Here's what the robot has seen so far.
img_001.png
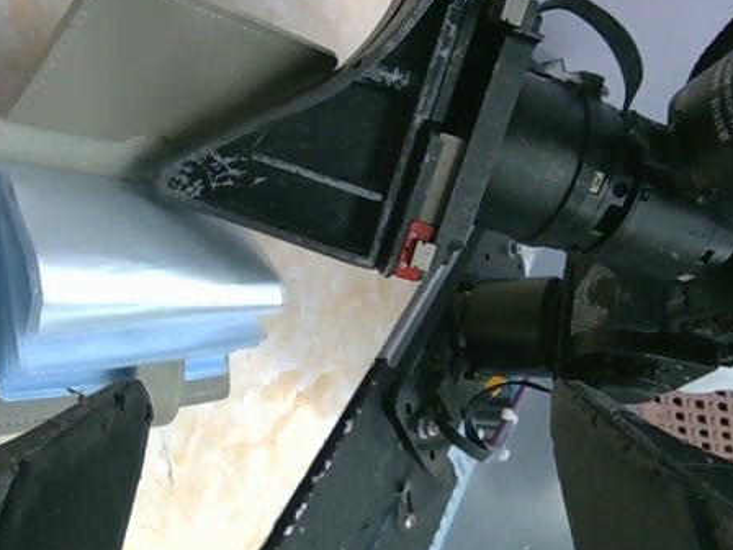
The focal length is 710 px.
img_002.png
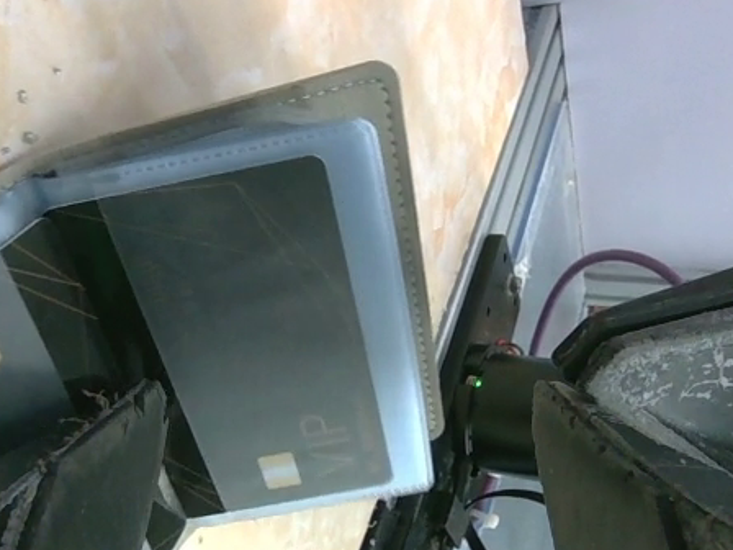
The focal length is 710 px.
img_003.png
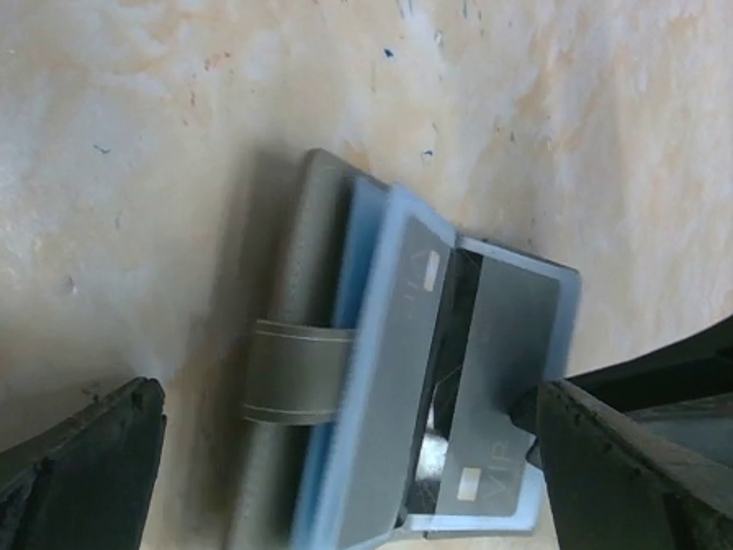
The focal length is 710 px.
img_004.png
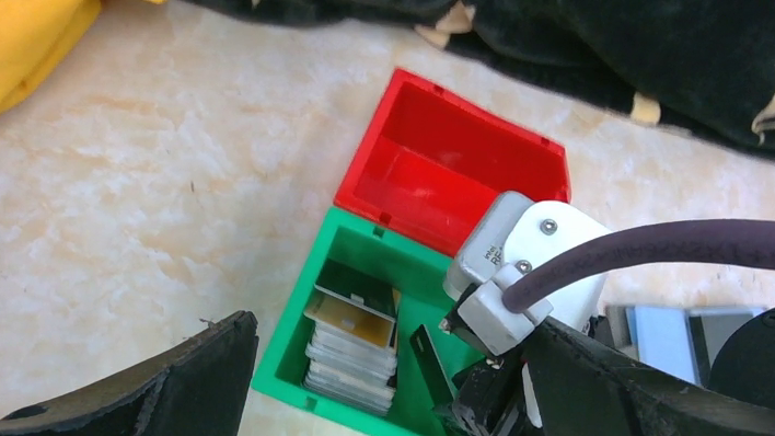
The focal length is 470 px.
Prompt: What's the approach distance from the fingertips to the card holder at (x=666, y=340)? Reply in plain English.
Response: Approximately 5.1 inches.

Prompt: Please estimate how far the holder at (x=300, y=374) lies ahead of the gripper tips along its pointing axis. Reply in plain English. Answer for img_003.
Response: 0.4 inches or so.

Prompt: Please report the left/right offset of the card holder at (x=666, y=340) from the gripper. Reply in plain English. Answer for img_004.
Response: 9.3 inches to the right or so.

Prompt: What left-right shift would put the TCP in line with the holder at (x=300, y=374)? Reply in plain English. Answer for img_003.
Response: Estimate: 0.4 inches to the left.

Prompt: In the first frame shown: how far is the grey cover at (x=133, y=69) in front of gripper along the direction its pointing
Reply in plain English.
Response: 4.1 inches or so.

